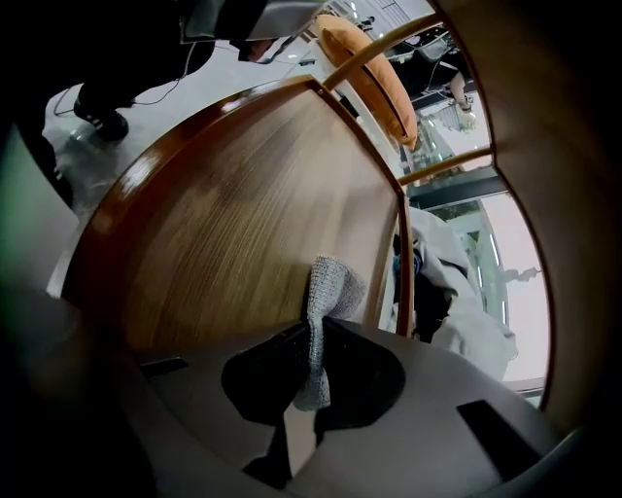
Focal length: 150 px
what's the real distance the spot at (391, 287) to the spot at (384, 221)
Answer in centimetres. About 20.2 cm.
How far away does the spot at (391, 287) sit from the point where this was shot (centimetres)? About 34.8 cm.
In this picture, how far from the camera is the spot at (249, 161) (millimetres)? About 82 mm.
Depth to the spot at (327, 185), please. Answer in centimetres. About 13.9 cm.
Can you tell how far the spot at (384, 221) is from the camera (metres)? About 0.231 m.
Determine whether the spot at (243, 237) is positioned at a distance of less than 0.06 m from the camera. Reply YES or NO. NO.
